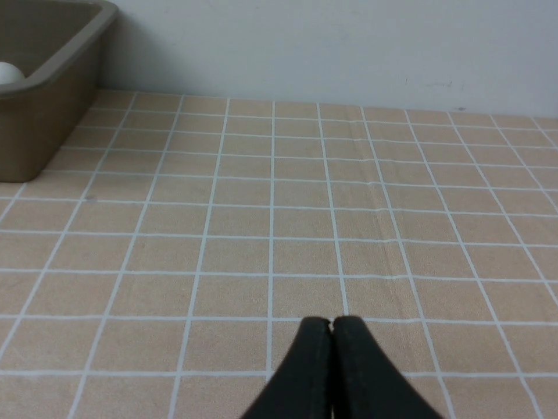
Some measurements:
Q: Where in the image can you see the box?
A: <6, 134>
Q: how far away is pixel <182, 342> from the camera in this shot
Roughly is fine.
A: Around 31 centimeters.
